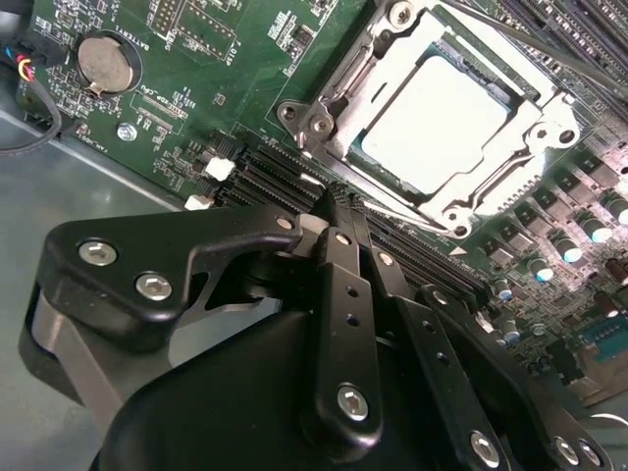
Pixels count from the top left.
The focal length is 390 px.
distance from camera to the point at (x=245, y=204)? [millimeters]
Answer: 180 millimeters
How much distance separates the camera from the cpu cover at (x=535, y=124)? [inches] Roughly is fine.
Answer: 6 inches
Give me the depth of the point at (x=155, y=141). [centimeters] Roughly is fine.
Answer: 17 centimeters
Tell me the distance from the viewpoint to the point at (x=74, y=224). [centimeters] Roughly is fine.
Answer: 7 centimeters
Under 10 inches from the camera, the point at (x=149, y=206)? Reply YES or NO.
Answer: YES
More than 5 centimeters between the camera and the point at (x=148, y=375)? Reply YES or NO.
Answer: YES
